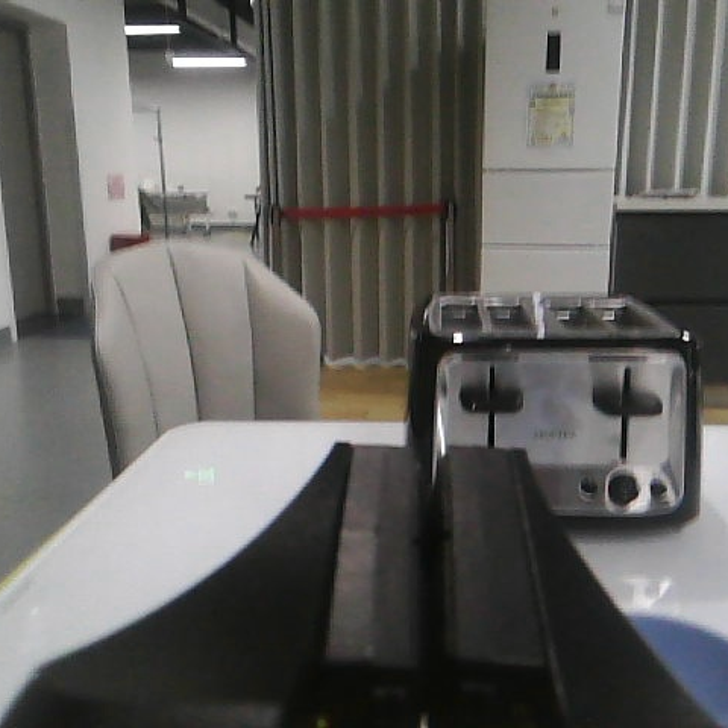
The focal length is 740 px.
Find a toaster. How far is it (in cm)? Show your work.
Location: (583, 379)
Opposite edges: (408, 402), (699, 410)
Apparent size = √((699 - 408)² + (410 - 402)²) = 291 px
Actual size ≈ 24.9 cm
Depth = focal length × actual size / apparent size = 740 × 24.9 / 291 = 63.3 cm
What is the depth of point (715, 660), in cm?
42.1
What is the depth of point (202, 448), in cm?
86.8
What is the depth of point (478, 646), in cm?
7.3
